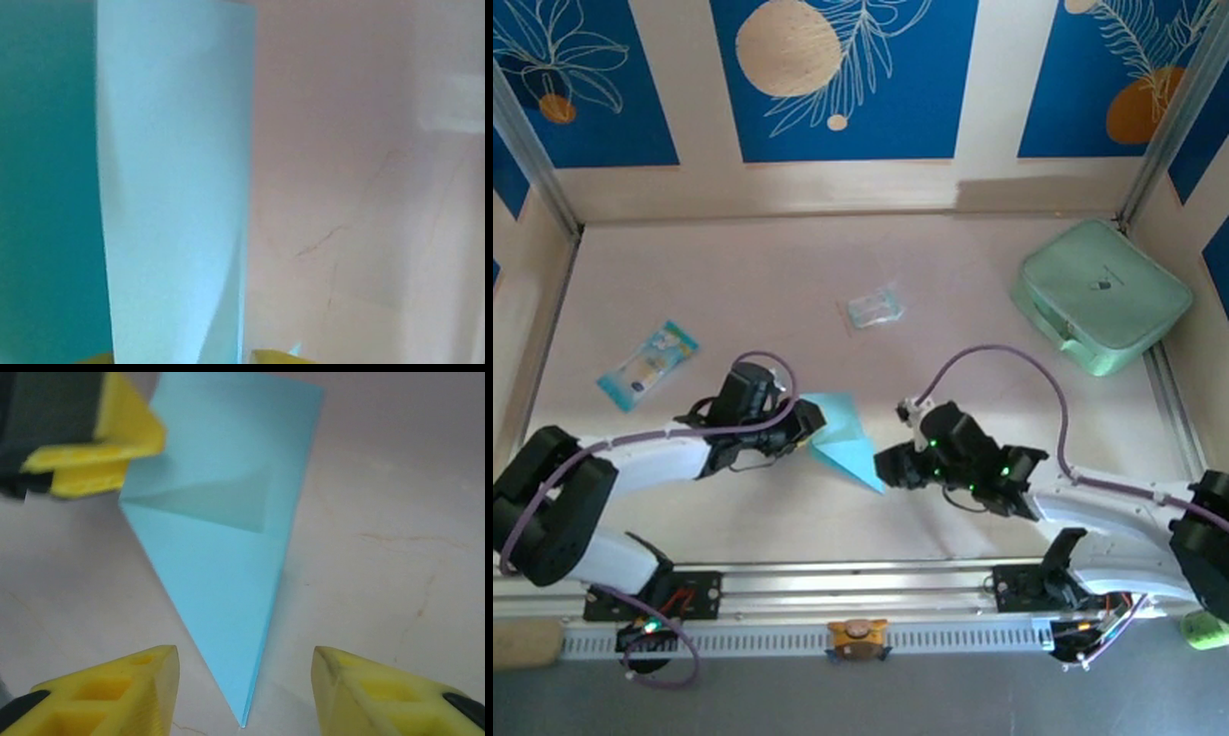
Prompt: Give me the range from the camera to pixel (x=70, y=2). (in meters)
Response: Approximately 0.102 m

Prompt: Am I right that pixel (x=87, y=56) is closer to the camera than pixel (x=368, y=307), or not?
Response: Yes

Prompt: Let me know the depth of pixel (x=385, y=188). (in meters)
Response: Approximately 0.261 m

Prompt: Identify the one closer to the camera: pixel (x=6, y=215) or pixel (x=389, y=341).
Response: Pixel (x=6, y=215)

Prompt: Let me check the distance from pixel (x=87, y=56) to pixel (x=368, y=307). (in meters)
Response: Approximately 0.216 m

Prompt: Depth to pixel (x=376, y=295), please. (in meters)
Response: Approximately 0.284 m

